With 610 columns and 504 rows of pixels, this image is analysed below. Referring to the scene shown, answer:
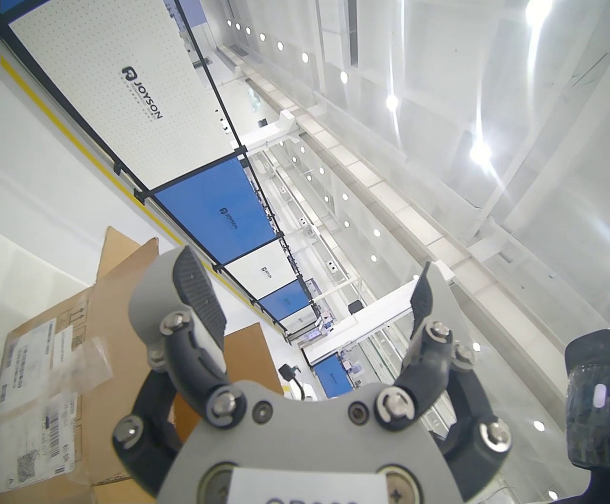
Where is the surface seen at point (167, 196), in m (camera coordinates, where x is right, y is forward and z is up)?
(-1.556, 2.425, 0.605)

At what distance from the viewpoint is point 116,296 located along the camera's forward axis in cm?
26.9

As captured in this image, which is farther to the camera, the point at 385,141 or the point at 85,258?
the point at 385,141

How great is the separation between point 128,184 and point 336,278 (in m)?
6.532

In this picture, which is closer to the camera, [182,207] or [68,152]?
[68,152]

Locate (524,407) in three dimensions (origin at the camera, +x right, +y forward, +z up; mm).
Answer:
(4891, 4699, -3545)

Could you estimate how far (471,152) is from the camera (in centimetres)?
422.1

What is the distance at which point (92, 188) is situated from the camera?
1625mm

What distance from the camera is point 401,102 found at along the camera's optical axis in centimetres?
494.3

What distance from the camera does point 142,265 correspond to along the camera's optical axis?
0.897 feet

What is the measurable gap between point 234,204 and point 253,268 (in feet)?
4.533

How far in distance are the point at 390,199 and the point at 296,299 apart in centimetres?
357.6

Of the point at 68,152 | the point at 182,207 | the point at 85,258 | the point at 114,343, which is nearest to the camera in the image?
the point at 114,343

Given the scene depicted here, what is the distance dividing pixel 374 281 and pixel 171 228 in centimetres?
639.0

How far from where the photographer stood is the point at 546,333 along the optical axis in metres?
4.199

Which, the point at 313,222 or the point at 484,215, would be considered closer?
the point at 484,215

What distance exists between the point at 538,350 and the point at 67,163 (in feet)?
23.587

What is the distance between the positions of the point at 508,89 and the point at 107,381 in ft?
16.734

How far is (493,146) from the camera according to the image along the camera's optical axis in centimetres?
381.9

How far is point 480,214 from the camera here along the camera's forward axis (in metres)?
4.646

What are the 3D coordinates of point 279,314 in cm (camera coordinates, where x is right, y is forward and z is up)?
(-73.1, 551.0, -150.8)

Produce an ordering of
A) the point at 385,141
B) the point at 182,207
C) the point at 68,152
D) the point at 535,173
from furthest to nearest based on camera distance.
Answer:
the point at 385,141 → the point at 535,173 → the point at 182,207 → the point at 68,152

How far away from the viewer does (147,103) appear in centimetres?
178.4
